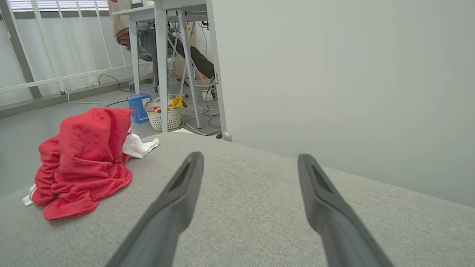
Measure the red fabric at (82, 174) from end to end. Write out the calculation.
Actual size ≈ 15.1 cm
Edge pixels: (82, 114), (82, 214)
Apparent size = 214 - 114 = 100 px
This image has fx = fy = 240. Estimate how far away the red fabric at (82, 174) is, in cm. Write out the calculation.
Distance from the camera = focal length × actual size / apparent size = 240 × 15.1 / 100 = 36.2 cm
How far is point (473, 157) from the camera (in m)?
0.431
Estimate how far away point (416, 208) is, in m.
0.302
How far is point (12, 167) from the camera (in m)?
1.374
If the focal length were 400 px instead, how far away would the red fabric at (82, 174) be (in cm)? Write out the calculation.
Distance from the camera = focal length × actual size / apparent size = 400 × 15.1 / 100 = 60.4 cm
